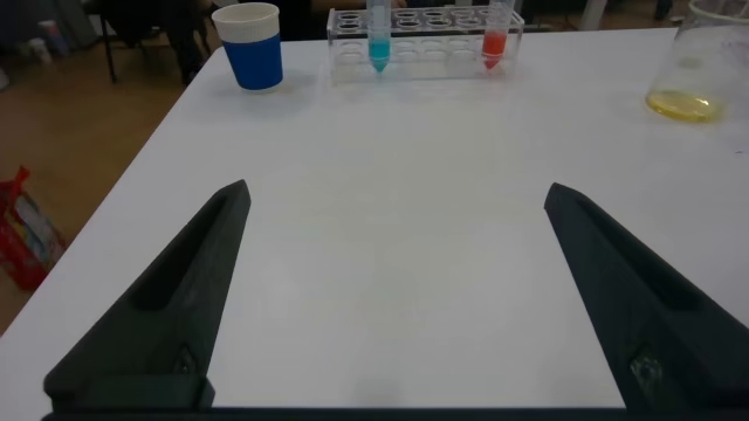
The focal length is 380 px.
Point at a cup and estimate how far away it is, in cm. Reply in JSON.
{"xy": [248, 27], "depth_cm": 41.9}
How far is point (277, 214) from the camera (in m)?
0.322
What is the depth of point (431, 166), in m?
0.364
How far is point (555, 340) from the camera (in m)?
0.233
